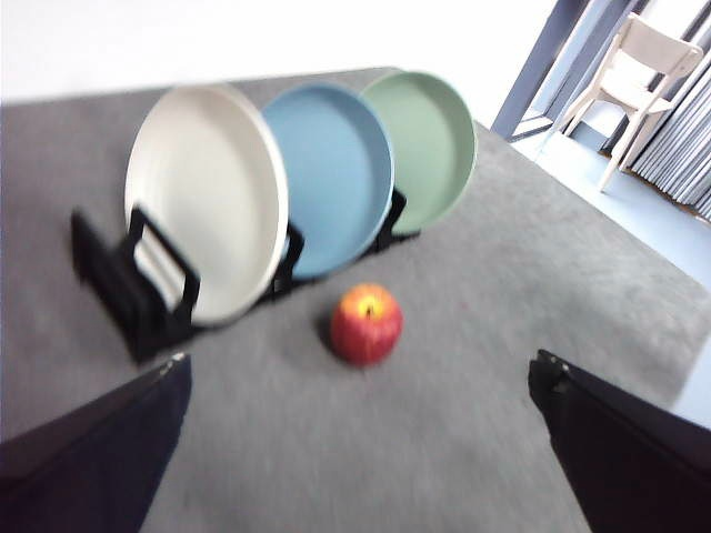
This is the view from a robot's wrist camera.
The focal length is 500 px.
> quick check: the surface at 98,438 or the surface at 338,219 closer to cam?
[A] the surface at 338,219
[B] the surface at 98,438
[B] the surface at 98,438
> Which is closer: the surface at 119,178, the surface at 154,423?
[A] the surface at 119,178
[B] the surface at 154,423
[B] the surface at 154,423
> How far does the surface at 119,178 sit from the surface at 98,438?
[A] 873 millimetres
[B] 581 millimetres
[B] 581 millimetres
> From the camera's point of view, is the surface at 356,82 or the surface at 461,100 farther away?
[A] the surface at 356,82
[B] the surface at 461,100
[A] the surface at 356,82
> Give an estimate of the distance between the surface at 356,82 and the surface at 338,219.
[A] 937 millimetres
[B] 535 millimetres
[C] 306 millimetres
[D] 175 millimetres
[B] 535 millimetres
